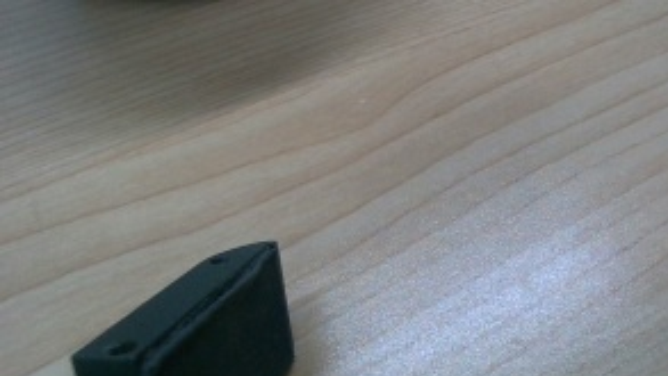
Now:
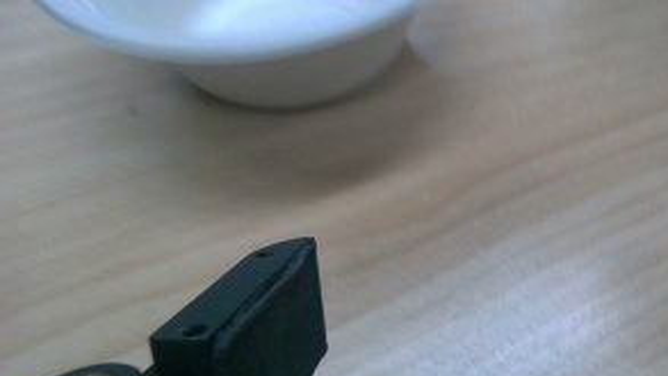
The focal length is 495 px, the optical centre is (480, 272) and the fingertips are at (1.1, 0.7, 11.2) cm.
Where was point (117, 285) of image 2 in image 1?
out of view
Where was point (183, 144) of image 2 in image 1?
[50, 50]
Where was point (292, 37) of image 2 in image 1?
out of view
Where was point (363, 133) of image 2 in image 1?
[281, 26]
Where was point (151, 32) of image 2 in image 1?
out of view
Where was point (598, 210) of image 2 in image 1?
[582, 110]
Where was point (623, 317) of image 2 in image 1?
[615, 243]
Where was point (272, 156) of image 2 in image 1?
[165, 60]
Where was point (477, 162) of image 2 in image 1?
[427, 55]
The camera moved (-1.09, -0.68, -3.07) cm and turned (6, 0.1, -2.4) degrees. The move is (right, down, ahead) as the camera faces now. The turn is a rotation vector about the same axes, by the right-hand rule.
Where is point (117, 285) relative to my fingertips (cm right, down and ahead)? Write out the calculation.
Same point in image 1: out of view, so can't triangulate
Estimated depth ~ 13.7 cm
Right of the camera ~ -10.2 cm
Down from the camera ~ 0.4 cm
Offset = (right, down, depth) - fingertips = (-10.2, 0.4, 13.7) - (1.1, 0.7, 11.2) = (-11.3, -0.3, 2.5) cm
Would the fingertips close on that exact spot? no
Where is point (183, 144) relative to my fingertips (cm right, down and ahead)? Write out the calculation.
Same point in image 1: (50, 50)
Lens distortion: small
Without the rotation = (50, 50) rotated by (-6, -0.1, 2.4) degrees = (75, 93)
Shift in x = 75 - 183 = -108 px
Pixels from centre = 75 - 480 = -405 px
Depth = (focal length * move right - pixels from centre * move ahead) / shift = (495 * (-1.09) - (-405) * (-3.07)) / (-108) = (-539.55 - 1243.35) / (-108) = -1782.9 / (-108) = 16.5 cm
Right of the camera = (x - centre x) * depth / focal length = (183 - 480) * 16.5 / 495 = -9.9 cm
Down from the camera = (y - centre y) * depth / focal length = (144 - 272) * 16.5 / 495 = -4.3 cm
Offset = (right, down, depth) - fingertips = (-9.9, -4.3, 16.5) - (1.1, 0.7, 11.2) = (-11.0, -5.0, 5.3) cm
Would the fingertips close on that exact spot? no
